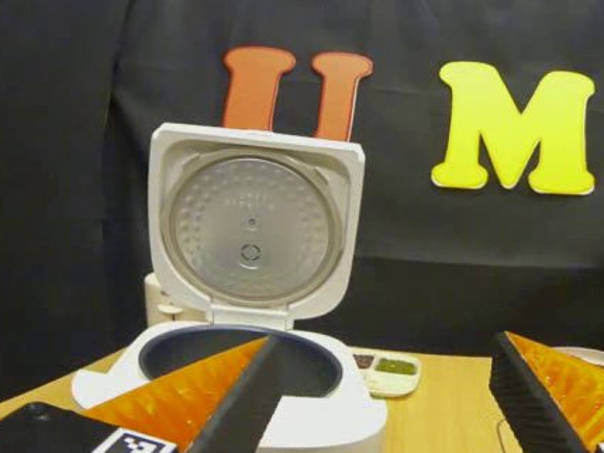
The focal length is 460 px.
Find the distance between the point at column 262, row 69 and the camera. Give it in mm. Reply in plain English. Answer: The distance between the lens and the point at column 262, row 69 is 235 millimetres.
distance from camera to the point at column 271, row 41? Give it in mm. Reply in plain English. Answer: The point at column 271, row 41 is at a depth of 232 millimetres.
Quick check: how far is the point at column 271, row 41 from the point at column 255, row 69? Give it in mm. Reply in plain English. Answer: The 3D distance between the point at column 271, row 41 and the point at column 255, row 69 comes to 20 millimetres.
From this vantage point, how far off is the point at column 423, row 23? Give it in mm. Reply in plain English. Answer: The depth of the point at column 423, row 23 is 211 millimetres.
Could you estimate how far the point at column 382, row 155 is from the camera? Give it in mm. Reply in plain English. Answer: Seen from the camera, the point at column 382, row 155 lies at a depth of 229 millimetres.
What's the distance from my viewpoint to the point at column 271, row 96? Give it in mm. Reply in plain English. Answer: From the viewpoint of this photo, the point at column 271, row 96 is 236 millimetres away.
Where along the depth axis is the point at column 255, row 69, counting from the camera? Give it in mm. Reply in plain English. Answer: The image puts the point at column 255, row 69 at a depth of 236 millimetres.
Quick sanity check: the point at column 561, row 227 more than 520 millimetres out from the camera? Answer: nope
